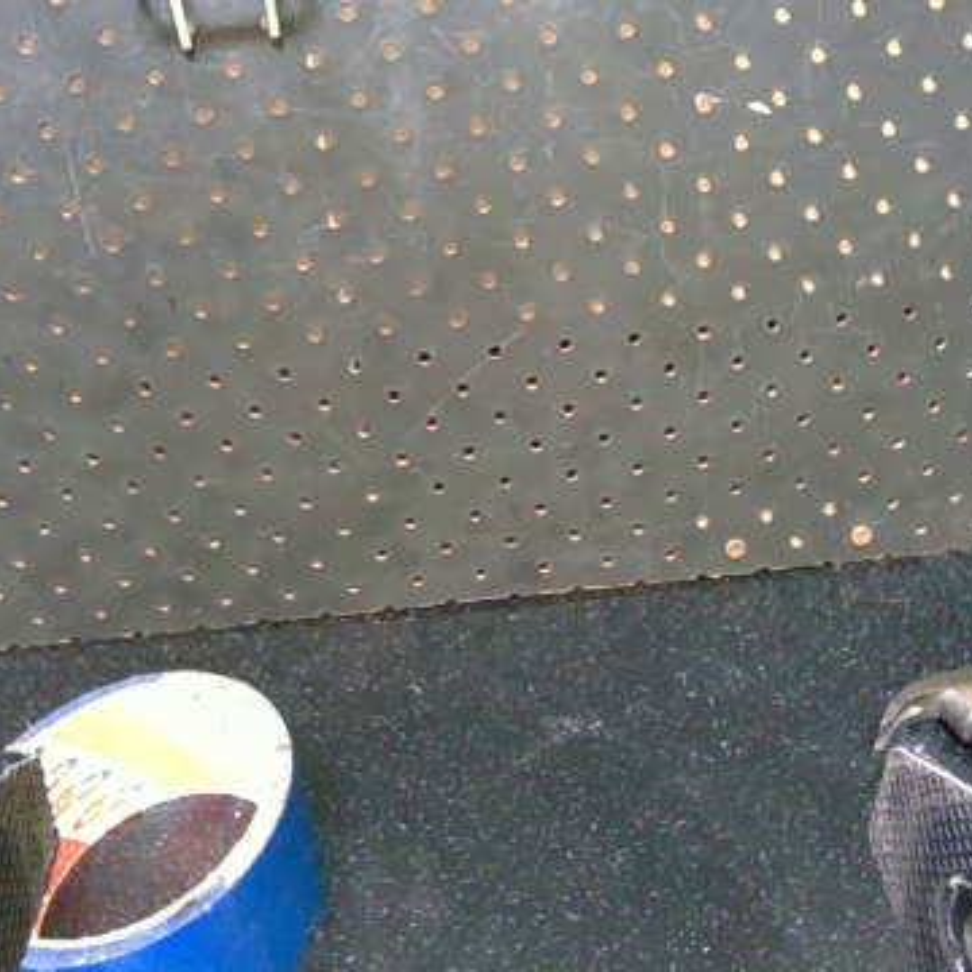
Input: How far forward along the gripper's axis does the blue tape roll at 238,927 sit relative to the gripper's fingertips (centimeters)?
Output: 5.9 centimeters.
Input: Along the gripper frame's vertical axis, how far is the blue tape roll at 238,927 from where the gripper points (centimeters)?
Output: Down: 11.3 centimeters.
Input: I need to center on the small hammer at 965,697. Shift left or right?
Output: Right.
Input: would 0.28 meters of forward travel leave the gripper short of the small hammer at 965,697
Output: Nope.
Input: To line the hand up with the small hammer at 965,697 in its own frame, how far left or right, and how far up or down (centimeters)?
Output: Right: 15.4 centimeters, down: 11.3 centimeters.
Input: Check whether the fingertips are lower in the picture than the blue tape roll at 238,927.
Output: Nope.
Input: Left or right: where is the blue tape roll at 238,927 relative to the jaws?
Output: Left.
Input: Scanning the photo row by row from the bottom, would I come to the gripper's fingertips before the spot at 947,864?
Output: Nope.
